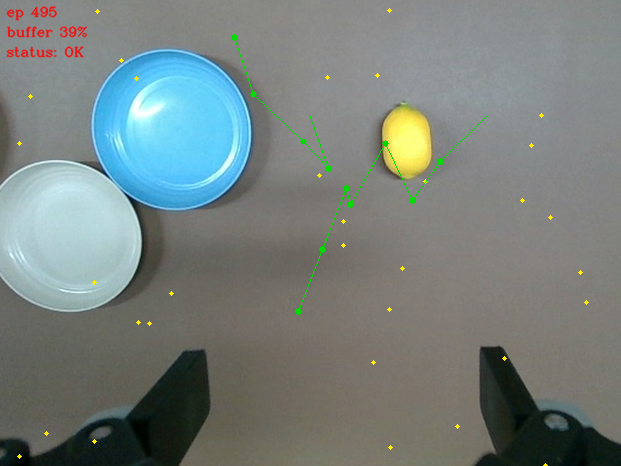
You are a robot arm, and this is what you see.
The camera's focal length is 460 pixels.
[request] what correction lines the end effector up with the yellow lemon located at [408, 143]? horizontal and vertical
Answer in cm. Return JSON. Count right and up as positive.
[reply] {"right_cm": 5.1, "up_cm": 6.6}
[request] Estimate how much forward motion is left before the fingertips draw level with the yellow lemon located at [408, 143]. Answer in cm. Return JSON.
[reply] {"answer_cm": 37.7}
